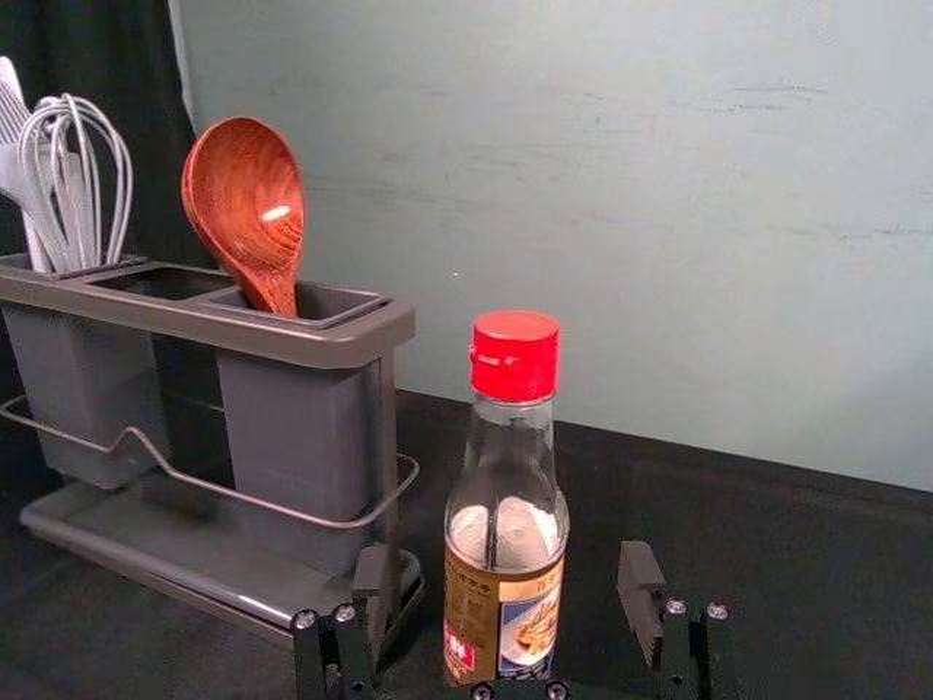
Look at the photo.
To fit around the wooden spoon, the fingers should spread 5 cm.
The overall length of the wooden spoon works out to 8 cm.
Of the wooden spoon and the bottle, the camera is closer to the bottle.
